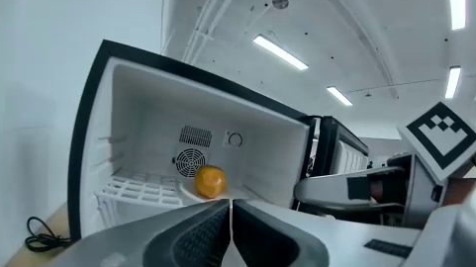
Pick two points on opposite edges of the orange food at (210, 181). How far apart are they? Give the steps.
Actual span ~ 6.3 cm
Endpoints: (193, 181), (226, 181)
Span in pixels = 226 - 193 = 33 px
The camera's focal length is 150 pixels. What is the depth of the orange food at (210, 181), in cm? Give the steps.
Distance = focal length * actual span / span in pixels = 150 * 6.3 / 33 = 28.6 cm
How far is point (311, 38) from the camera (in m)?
2.389
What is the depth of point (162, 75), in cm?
18.3
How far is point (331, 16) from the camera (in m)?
1.761
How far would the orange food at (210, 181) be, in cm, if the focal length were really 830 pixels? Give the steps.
Distance = focal length * actual span / span in pixels = 830 * 6.3 / 33 = 158.5 cm
